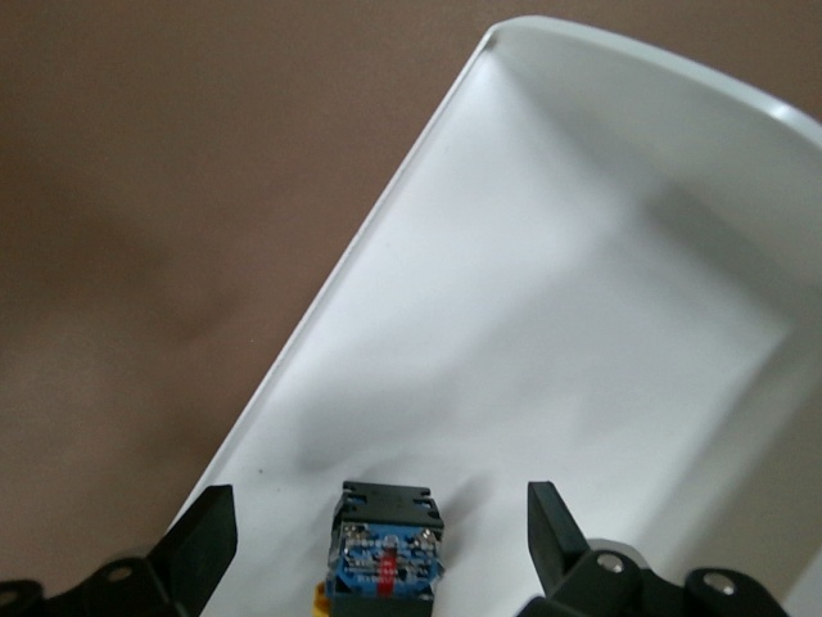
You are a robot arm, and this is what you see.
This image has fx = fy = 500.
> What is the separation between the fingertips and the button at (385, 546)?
1.7 cm
